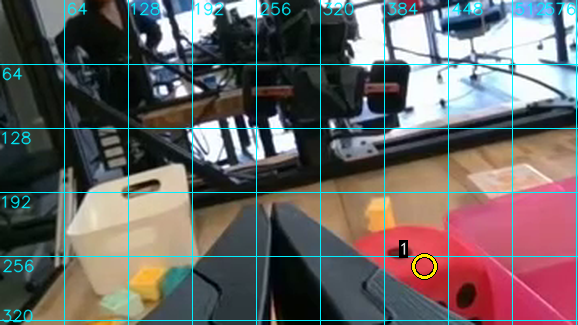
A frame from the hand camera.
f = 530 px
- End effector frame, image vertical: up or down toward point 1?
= down
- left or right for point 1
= right
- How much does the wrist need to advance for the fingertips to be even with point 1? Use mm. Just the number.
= 190
